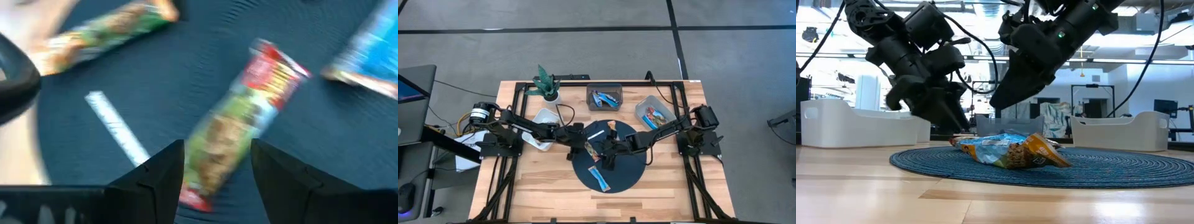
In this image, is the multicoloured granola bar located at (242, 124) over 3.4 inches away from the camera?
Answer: Yes.
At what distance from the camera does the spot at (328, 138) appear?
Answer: 5.3 inches.
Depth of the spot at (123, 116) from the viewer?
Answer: 6.7 inches.
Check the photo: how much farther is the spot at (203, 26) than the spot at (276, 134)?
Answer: 2.0 inches.
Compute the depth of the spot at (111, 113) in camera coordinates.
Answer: 6.8 inches.
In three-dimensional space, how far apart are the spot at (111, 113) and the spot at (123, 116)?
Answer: 0.5 inches.
